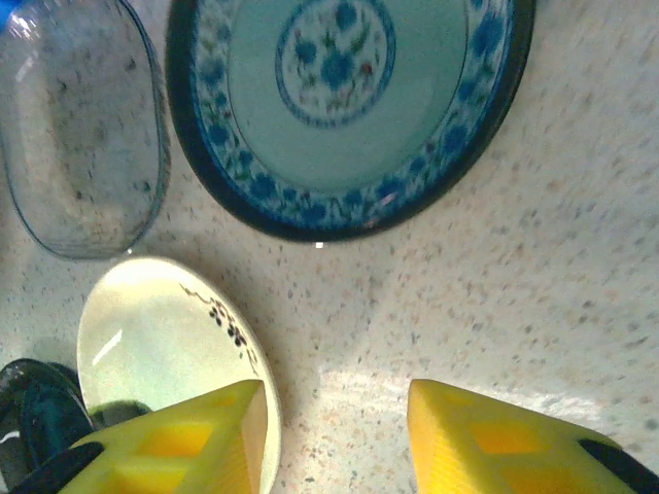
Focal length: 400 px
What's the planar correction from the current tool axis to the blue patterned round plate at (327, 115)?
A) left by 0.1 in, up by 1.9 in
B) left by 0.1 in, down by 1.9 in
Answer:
A)
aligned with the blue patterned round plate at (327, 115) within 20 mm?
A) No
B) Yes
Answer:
A)
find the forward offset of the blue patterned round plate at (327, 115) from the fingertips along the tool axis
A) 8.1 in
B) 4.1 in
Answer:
B)
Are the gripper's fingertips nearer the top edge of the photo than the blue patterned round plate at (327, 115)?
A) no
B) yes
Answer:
A)
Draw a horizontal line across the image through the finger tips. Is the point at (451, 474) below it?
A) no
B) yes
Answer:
B)
